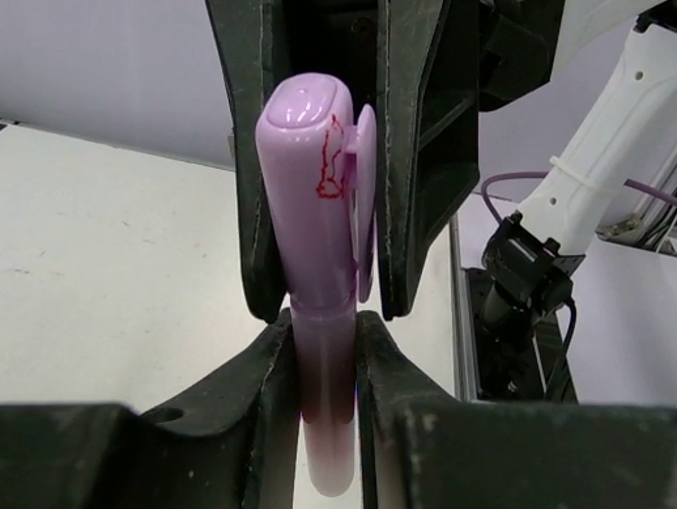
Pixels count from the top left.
does the spot at pixel (607, 72) sit closer to the lens than the spot at pixel (92, 333) does
Return JSON.
Answer: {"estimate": false}
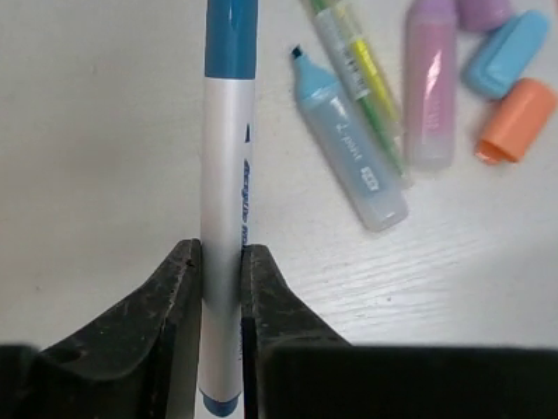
does the spot at pixel (414, 63) sit closer to the lens than the spot at pixel (209, 224) does
Return JSON.
Answer: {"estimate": false}
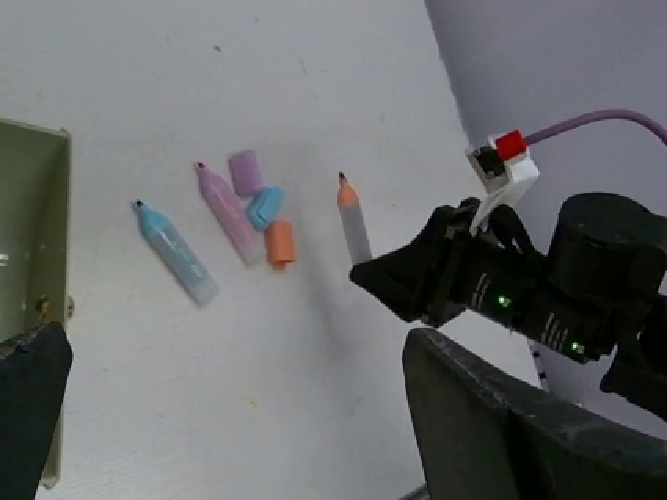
does the spot at pixel (498, 458) sit closer to the lens than the spot at pixel (383, 405) does
Return JSON.
Answer: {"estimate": true}
